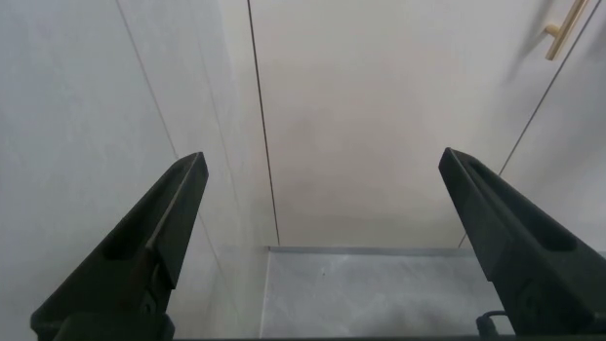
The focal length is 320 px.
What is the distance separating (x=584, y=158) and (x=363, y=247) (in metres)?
0.454

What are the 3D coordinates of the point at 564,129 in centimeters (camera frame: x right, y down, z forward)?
(40.7, -6.4, 49.2)

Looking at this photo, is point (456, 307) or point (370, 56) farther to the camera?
point (456, 307)

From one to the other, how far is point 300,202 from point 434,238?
327 mm

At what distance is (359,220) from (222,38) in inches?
17.23

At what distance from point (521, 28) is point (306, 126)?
11.79 inches

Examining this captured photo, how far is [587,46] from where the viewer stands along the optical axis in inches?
15.76

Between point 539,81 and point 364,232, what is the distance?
410 mm

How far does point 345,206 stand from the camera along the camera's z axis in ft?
2.061

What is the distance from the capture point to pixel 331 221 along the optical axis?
0.663 meters

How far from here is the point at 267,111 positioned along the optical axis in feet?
1.555

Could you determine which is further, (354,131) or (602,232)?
(602,232)

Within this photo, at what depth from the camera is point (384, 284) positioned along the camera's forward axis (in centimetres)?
74.7

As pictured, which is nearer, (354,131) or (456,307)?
(354,131)

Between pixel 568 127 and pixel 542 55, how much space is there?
151 mm

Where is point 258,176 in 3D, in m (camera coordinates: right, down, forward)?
(-0.079, 0.011, 0.561)

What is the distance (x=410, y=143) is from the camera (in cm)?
51.4

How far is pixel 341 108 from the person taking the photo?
18.48 inches

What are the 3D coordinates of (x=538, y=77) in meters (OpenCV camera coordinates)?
(0.321, -0.127, 0.432)

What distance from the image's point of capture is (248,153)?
1.735ft

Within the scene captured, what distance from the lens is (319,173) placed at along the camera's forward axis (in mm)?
562
